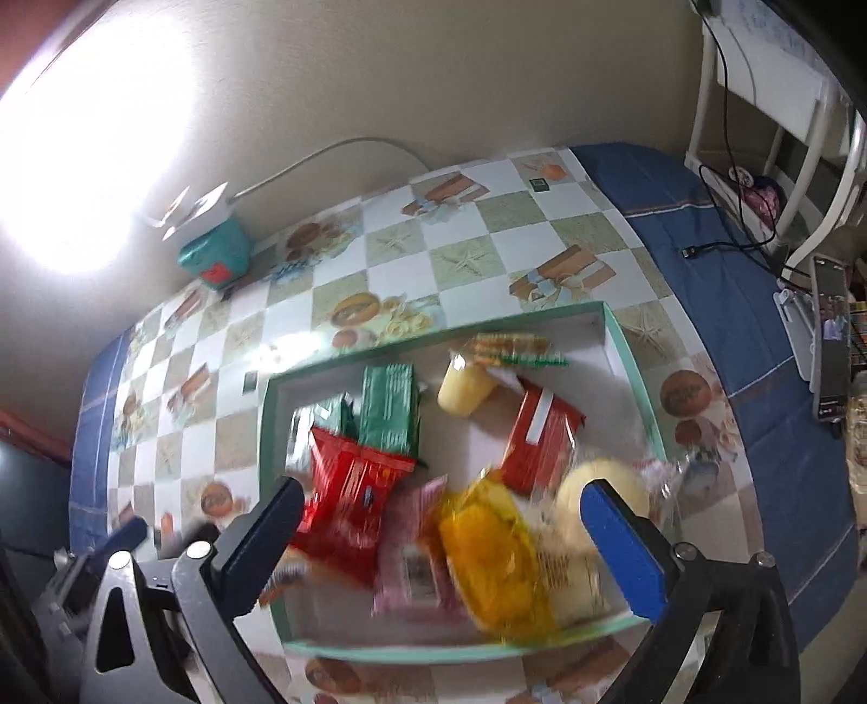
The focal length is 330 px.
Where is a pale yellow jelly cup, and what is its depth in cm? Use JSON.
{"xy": [465, 389], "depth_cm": 22.0}
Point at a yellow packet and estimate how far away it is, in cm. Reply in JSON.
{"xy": [491, 547], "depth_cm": 16.1}
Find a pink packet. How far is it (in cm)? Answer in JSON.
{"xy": [415, 553], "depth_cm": 17.7}
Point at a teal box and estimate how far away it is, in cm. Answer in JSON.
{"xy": [217, 258], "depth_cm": 33.7}
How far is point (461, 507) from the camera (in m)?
0.179
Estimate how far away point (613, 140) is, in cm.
35.0
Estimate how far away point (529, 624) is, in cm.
14.4
